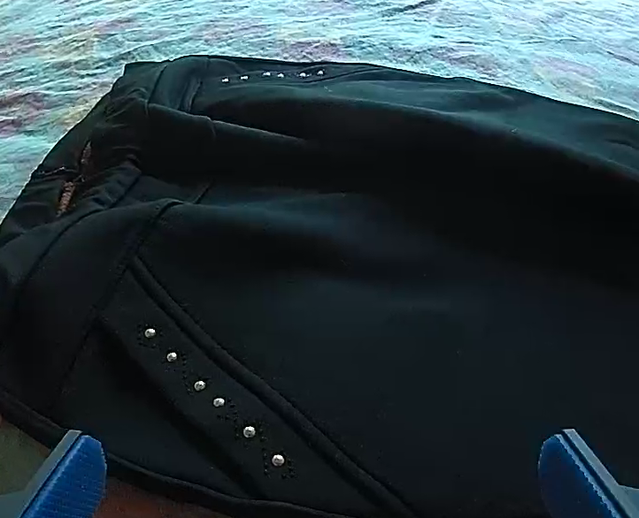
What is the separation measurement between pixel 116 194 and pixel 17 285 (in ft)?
0.270

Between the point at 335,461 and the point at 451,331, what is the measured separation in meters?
0.077

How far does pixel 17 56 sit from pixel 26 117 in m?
0.155

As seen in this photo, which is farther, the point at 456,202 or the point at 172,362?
the point at 456,202

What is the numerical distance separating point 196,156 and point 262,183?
0.148ft

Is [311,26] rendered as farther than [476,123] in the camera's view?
Yes

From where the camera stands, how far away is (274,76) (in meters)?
0.406

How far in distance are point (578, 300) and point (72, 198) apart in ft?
0.915

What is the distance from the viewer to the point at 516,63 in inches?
19.07

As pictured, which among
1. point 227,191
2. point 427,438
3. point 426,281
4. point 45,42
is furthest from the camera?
point 45,42

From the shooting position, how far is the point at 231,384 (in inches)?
7.67

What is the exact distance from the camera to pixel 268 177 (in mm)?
307

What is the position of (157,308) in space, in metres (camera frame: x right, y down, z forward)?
(-0.066, 0.020, 0.216)

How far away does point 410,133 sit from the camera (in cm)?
30.5

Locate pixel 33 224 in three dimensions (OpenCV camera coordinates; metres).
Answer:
(-0.163, -0.021, 0.280)

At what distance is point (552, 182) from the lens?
287 mm

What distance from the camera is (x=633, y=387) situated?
20.5cm

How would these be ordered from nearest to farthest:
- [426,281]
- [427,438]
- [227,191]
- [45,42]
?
[427,438] → [426,281] → [227,191] → [45,42]

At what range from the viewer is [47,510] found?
3.16 inches

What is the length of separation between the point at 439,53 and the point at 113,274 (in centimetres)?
38.6

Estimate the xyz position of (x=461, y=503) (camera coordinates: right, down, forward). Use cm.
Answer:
(4.9, 8.3, 16.7)

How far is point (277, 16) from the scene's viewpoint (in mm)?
541
